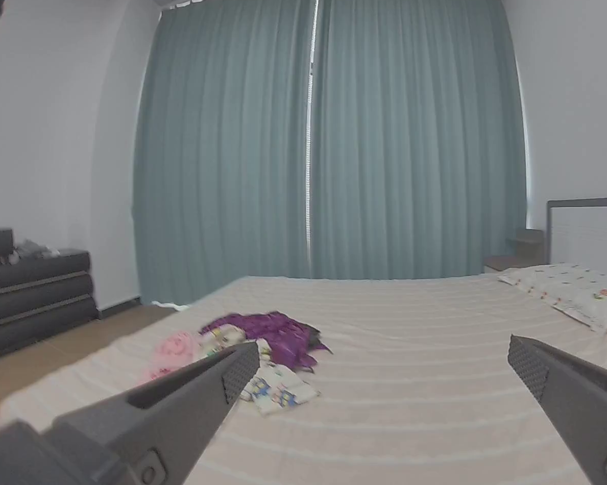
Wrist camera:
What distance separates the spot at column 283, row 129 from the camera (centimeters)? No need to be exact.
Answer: Around 188 centimeters.
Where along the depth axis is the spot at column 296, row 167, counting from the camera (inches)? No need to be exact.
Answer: Close to 74 inches.
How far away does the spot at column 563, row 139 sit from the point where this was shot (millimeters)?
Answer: I'd say 955 millimeters.
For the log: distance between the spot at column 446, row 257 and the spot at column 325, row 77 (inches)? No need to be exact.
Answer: Somewhere around 63 inches.
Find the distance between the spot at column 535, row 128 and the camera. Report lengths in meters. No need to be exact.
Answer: Looks like 1.23 meters.
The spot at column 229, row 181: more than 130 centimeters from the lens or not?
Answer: Yes
